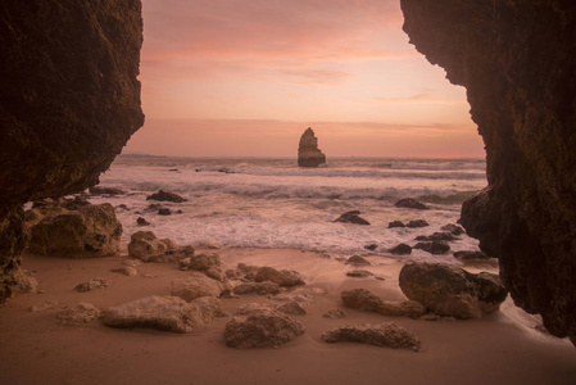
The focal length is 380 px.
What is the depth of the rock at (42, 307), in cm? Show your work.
Edge pixels: (28, 310), (57, 302)
Real size ~ 33.1 cm
Size in pixels = sqrt((57 - 28)**2 + (310 - 302)**2) = 30 px
Distance = focal length * real size / size in pixels = 380 * 33.1 / 30 = 419.3 cm
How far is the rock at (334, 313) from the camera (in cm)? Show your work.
Edge pixels: (322, 314), (345, 313)
Real size ~ 27.9 cm
Size in pixels = sqrt((345 - 322)**2 + (314 - 313)**2) = 23 px
Distance = focal length * real size / size in pixels = 380 * 27.9 / 23 = 461.0 cm
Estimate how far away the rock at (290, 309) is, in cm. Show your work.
Edge pixels: (277, 308), (305, 308)
Real size ~ 33.1 cm
Size in pixels = 305 - 277 = 28 px
Distance = focal length * real size / size in pixels = 380 * 33.1 / 28 = 449.2 cm
